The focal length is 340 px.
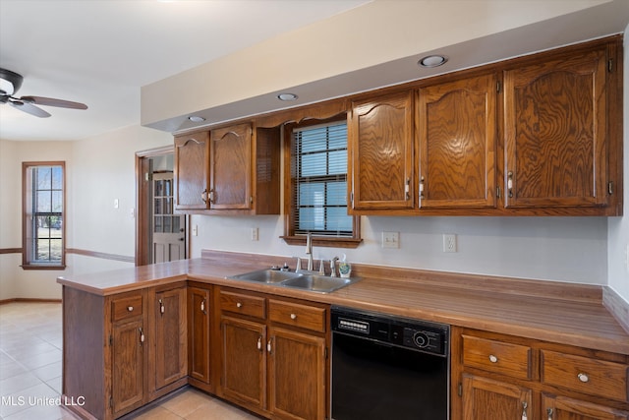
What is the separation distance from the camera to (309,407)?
2.01 meters

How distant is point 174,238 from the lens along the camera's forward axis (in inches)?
167

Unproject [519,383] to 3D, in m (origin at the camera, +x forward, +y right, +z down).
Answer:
(1.44, 0.88, 0.74)

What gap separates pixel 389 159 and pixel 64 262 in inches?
220

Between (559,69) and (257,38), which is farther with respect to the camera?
(257,38)

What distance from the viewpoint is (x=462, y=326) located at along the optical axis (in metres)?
1.55

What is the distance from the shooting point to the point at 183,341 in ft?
8.51

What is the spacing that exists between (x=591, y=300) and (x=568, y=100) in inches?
40.6

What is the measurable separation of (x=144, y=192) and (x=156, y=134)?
80cm

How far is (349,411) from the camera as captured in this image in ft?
6.13

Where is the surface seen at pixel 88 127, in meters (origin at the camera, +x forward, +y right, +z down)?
(4.52, -3.03, -1.11)

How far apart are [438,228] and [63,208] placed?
5737 millimetres

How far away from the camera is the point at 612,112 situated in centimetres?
150

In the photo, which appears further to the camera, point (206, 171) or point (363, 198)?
point (206, 171)

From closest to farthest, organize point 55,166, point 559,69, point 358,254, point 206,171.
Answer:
point 559,69 → point 358,254 → point 206,171 → point 55,166

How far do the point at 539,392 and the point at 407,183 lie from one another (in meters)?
1.15

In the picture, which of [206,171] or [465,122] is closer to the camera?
[465,122]

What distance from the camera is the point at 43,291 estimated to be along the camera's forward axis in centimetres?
531

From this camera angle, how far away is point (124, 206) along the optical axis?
456 cm

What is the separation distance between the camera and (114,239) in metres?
4.70

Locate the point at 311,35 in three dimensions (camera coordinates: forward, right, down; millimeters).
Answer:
(2025, -21, -1048)

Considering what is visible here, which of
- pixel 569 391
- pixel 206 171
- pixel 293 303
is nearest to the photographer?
pixel 569 391

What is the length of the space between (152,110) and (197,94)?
0.56 m
